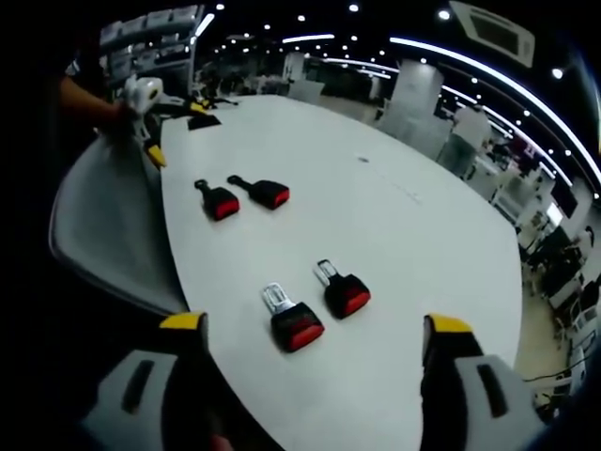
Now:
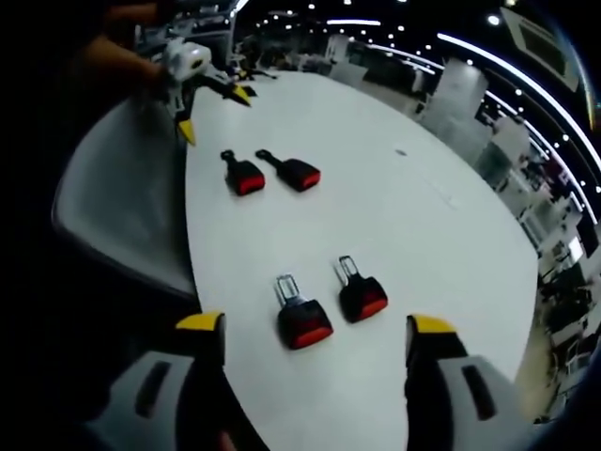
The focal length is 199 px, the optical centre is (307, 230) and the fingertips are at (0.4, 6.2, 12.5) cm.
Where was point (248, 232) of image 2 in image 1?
[230, 252]
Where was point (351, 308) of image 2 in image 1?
[337, 306]
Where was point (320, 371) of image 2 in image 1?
[318, 370]
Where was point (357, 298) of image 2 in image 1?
[340, 296]
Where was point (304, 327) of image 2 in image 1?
[297, 329]
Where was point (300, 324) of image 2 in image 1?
[293, 327]
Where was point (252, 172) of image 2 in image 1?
[226, 197]
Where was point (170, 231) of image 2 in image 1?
[156, 258]
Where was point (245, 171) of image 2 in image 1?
[219, 197]
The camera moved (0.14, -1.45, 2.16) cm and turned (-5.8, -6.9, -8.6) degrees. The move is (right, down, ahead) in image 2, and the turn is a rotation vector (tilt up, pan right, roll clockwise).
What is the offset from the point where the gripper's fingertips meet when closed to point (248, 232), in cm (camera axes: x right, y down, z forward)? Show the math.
In image 1: (230, 252)
Lens distortion: small
Corrected for the turn = (230, 252) rotated by (5.8, 6.9, 8.6) degrees = (256, 222)
Disparity in y = 222 - 232 = -10 px
Pixels from centre = 222 - 230 = -8 px
Depth = (focal length * move down - pixels from centre * move ahead) / disparity = (199 * (-1.45) - (-8) * 2.16) / (-10) = (-288.55 - (-17.28)) / (-10) = -271.27 / (-10) = 27.1 cm
Right of the camera ≈ -8.3 cm
Down from the camera ≈ 0.3 cm
From the fingertips = (right, down, depth) - fingertips = (-8.3, 0.3, 27.1) - (0.4, 6.2, 12.5) = (-8.7, -5.9, 14.6) cm
Between the fingers? no
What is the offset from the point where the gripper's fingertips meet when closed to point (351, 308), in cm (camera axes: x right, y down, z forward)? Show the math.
In image 1: (337, 306)
Lens distortion: too large to triangulate
Depth ≈ 21.5 cm
Right of the camera ≈ 5.2 cm
Down from the camera ≈ 9.1 cm
From the fingertips = (right, down, depth) - fingertips = (5.2, 9.1, 21.5) - (0.4, 6.2, 12.5) = (4.8, 2.9, 9.0) cm
Between the fingers? no
